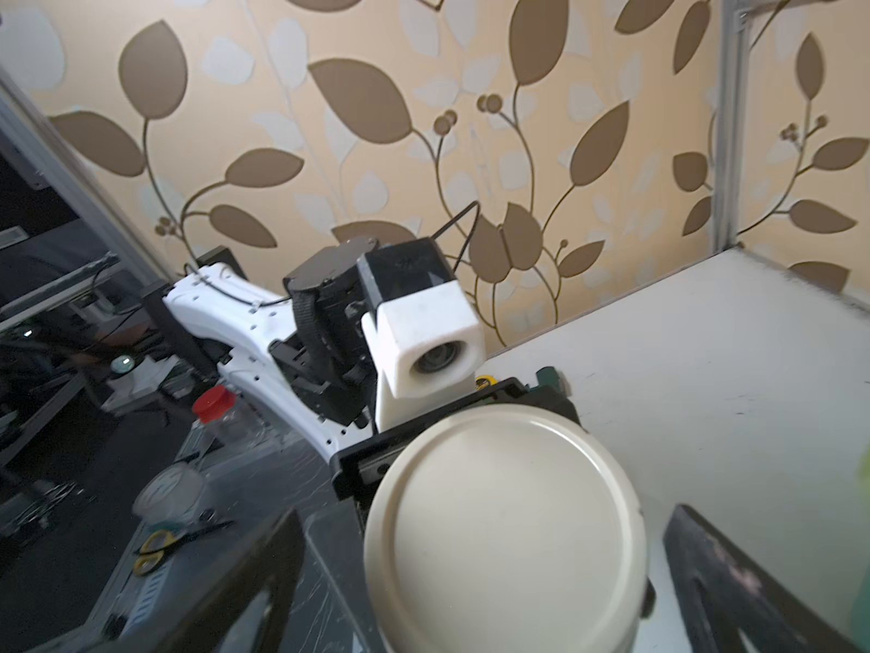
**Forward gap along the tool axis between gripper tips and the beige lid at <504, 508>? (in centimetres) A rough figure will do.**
Roughly 1cm.

